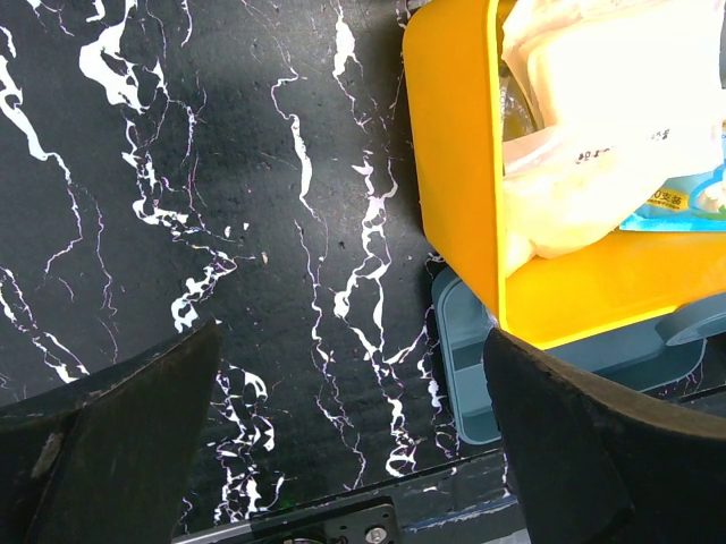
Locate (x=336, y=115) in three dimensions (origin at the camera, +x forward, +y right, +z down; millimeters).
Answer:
(262, -11, -94)

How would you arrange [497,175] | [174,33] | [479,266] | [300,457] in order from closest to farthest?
[497,175] < [479,266] < [174,33] < [300,457]

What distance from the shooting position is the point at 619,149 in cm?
18.0

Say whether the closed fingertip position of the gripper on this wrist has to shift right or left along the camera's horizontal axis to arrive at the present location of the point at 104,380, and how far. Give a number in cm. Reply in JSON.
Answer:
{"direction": "left", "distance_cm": 5.1}

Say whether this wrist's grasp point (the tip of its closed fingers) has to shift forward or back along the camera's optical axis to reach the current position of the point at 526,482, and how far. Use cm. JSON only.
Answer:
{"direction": "back", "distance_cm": 4.0}

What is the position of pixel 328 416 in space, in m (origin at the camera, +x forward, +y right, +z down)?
(0.353, -0.021, 0.112)

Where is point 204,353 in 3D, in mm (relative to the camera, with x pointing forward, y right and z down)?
(134, -45, 24)

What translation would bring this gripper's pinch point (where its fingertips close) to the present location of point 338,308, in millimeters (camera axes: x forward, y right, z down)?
(166, -10, 5)

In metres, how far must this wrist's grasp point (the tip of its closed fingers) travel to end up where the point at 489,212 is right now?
0.077

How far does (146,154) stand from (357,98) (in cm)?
12.6

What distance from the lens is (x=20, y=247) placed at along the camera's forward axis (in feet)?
0.853

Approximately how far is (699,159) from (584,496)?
22.3 cm

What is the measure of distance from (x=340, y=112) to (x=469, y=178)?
4.16 inches

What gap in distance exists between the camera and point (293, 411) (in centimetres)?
34.5

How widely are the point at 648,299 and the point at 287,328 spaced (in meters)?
0.216

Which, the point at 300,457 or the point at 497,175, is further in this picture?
the point at 300,457

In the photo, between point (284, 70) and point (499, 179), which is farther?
point (284, 70)

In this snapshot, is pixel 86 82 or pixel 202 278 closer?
pixel 86 82

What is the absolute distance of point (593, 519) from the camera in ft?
0.258

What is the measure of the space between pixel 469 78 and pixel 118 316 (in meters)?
0.252

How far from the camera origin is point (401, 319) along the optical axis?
0.328 m

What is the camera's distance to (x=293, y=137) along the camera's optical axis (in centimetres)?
26.3

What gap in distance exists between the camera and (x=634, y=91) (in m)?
0.199

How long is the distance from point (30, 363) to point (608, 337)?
0.435 m

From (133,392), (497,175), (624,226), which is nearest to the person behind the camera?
(133,392)

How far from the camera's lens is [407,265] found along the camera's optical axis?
311 mm

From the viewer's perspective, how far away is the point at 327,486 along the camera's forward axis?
1.263ft
